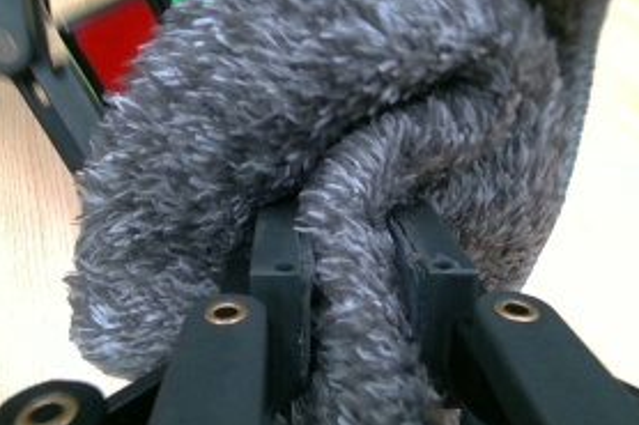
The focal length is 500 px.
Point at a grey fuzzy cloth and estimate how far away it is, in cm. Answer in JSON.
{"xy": [364, 116], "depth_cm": 8.1}
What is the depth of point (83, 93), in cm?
10.5
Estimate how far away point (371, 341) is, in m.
0.075
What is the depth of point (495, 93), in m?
0.084
